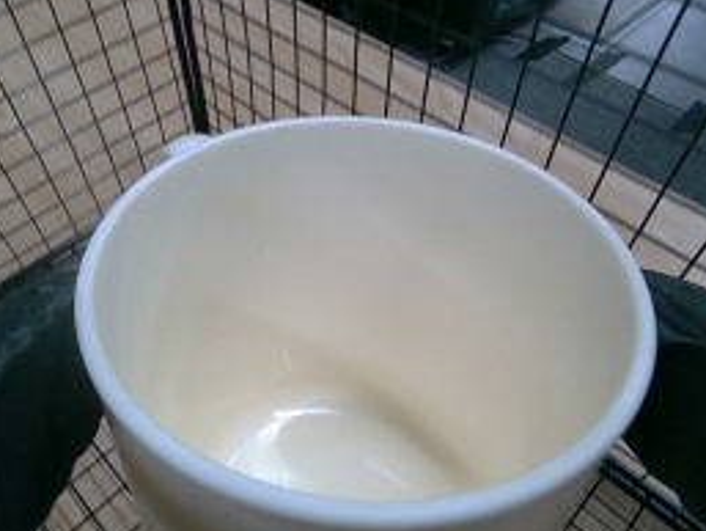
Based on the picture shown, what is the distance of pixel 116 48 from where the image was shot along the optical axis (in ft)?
1.181

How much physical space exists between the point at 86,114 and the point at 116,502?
218 millimetres

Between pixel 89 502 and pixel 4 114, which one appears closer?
pixel 89 502

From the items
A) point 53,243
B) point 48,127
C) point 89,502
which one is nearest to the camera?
point 89,502

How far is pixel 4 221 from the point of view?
260mm

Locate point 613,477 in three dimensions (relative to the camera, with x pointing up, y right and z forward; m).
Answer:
(-0.067, 0.081, 0.195)

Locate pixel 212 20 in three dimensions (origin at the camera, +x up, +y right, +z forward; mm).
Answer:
(159, -91, 379)

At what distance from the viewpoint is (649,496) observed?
0.192m

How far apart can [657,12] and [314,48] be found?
5.071 ft

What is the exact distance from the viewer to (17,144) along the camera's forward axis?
11.68 inches

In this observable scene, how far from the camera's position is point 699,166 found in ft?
3.842

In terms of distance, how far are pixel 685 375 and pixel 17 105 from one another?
1.148 ft

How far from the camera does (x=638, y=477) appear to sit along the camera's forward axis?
0.195 metres

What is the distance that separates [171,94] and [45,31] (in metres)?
0.127

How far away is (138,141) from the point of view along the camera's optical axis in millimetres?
298

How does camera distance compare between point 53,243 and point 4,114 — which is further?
point 4,114

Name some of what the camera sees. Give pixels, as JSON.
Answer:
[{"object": "cream mug", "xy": [366, 345]}]

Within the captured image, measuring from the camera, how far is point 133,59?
1.163ft
